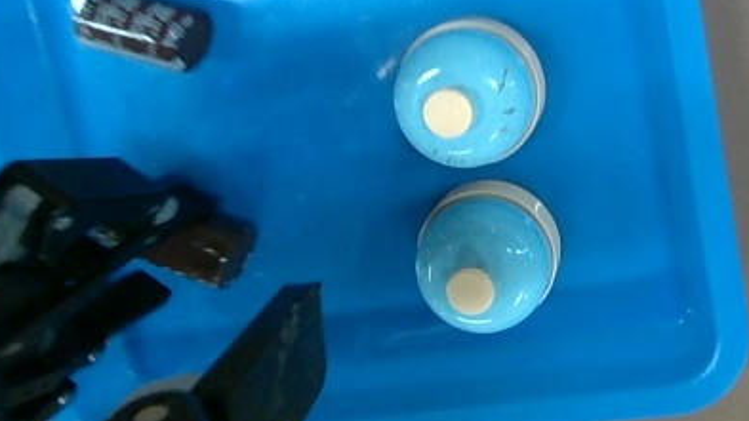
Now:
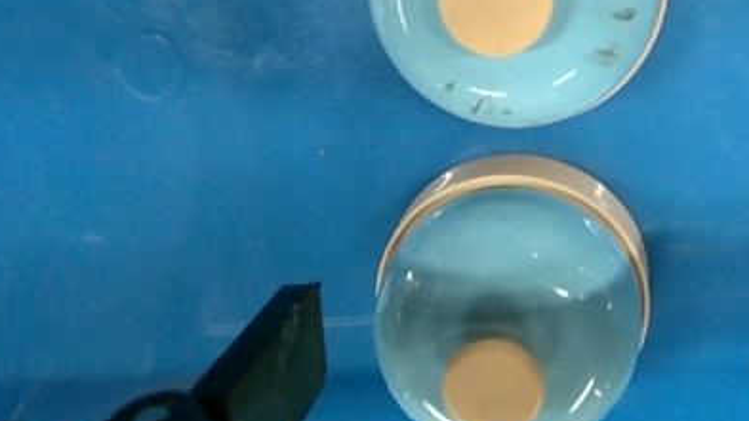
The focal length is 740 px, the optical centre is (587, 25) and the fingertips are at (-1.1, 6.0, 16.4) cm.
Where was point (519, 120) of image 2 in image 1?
[470, 164]
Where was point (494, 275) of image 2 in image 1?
[466, 238]
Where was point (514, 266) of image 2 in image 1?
[476, 233]
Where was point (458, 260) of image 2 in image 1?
[450, 232]
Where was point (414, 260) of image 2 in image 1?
[430, 234]
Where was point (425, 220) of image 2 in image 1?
[436, 215]
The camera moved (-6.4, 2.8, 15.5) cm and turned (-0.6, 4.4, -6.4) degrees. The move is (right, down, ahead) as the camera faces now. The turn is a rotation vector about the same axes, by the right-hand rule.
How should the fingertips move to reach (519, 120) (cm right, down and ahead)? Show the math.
Same point in image 1: (470, 164)
Lens distortion: small
Corrected for the turn = (470, 164) rotated by (0.6, -4.4, 6.4) degrees = (397, 141)
Shift in x = 397 − 519 = -122 px
Pixels from centre = 397 − 587 = -190 px
Depth = (focal length × move right − pixels from centre × move ahead) / shift = (740 × (-6.4) − (-190) × 15.5) / (-122) = (-4736 − (-2945)) / (-122) = -1791 / (-122) = 14.7 cm
Right of the camera = (x − centre x) × depth / focal length = (519 − 587) × 14.7 / 740 = -1.4 cm
Down from the camera = (y − centre y) × depth / focal length = (120 − 25) × 14.7 / 740 = 1.9 cm
From the fingertips = (right, down, depth) − fingertips = (-1.4, 1.9, 14.7) − (-1.1, 6.0, 16.4) = (-0.3, -4.1, -1.7) cm
Is that point where the fingertips would close? no
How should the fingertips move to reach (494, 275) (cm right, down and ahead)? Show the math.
Same point in image 1: (466, 238)
Lens distortion: small
Corrected for the turn = (466, 238) rotated by (0.6, -4.4, 6.4) degrees = (384, 215)
Shift in x = 384 − 494 = -110 px
Pixels from centre = 384 − 587 = -203 px
Depth = (focal length × move right − pixels from centre × move ahead) / shift = (740 × (-6.4) − (-203) × 15.5) / (-110) = (-4736 − (-3146.5)) / (-110) = -1589.5 / (-110) = 14.4 cm
Right of the camera = (x − centre x) × depth / focal length = (494 − 587) × 14.4 / 740 = -1.8 cm
Down from the camera = (y − centre y) × depth / focal length = (275 − 25) × 14.4 / 740 = 4.9 cm
From the fingertips = (right, down, depth) − fingertips = (-1.8, 4.9, 14.4) − (-1.1, 6.0, 16.4) = (-0.7, -1.1, -2.0) cm
Is that point where the fingertips would close? maybe
